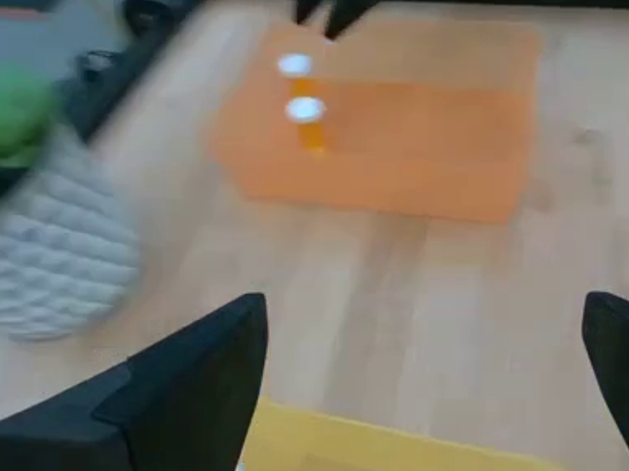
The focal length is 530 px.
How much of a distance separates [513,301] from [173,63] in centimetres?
47.0

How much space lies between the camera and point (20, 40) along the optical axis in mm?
2584

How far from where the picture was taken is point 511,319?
1.164 feet

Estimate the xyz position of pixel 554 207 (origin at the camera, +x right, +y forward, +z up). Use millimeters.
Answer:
(191, 404, 22)

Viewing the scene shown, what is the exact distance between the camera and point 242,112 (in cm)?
46.8

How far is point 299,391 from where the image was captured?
1.166 ft

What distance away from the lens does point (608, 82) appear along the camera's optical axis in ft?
1.571

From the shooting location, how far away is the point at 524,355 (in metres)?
0.337

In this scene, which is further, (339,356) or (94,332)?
(94,332)

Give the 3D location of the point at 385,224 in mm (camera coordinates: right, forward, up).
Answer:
(58, 428, 9)

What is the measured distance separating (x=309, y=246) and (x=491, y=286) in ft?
0.476

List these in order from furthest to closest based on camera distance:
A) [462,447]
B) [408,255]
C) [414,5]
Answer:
[414,5] → [408,255] → [462,447]

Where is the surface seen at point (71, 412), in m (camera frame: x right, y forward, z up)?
(-0.028, 0.065, -0.021)

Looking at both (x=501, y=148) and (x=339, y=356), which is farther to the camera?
(x=501, y=148)

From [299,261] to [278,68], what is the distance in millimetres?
211

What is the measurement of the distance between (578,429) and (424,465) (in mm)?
99

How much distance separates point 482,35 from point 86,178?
0.349m

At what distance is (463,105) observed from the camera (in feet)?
1.624

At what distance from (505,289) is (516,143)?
0.152 meters

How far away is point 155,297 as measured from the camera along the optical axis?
427 millimetres

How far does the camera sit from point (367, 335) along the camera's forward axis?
37.0cm

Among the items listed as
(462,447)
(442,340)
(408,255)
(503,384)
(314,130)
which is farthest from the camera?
(314,130)
